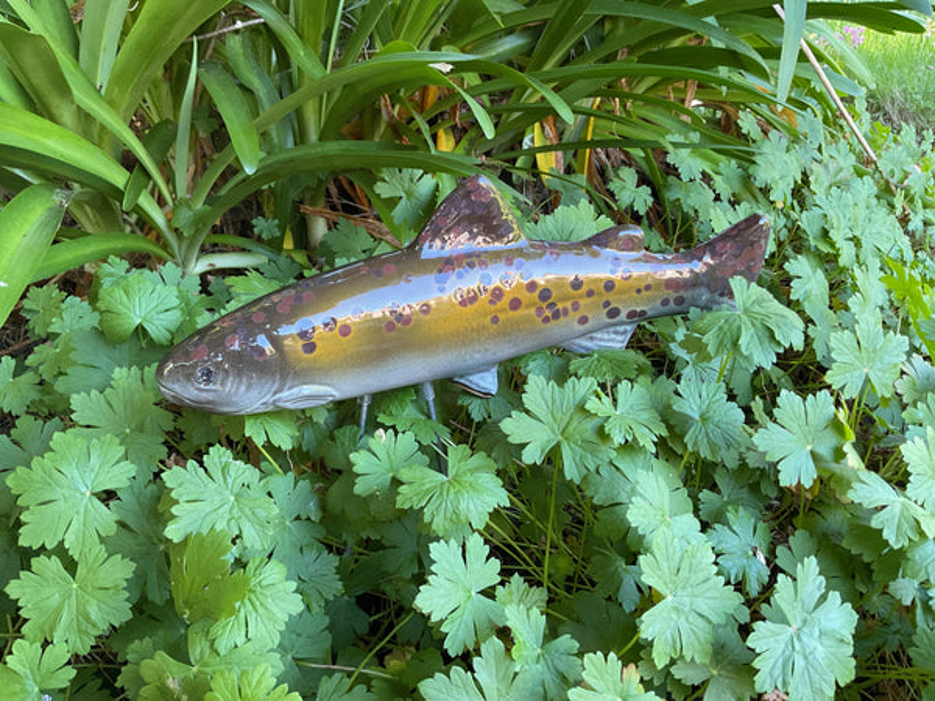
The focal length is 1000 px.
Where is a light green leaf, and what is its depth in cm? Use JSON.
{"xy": [684, 600], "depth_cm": 63.4}
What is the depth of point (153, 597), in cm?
67.9
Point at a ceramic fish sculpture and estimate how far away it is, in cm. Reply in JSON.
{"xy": [448, 312], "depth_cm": 70.8}
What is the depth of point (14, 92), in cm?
83.6
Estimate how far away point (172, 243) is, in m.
0.96
